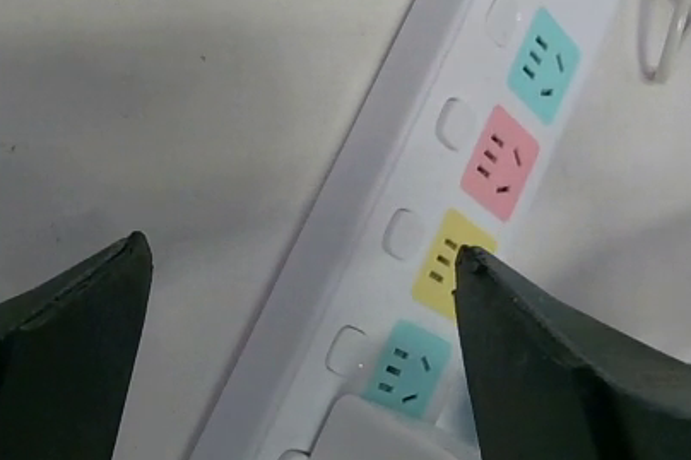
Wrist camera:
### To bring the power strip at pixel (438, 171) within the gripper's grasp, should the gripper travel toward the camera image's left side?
no

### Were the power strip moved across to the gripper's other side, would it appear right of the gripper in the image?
no

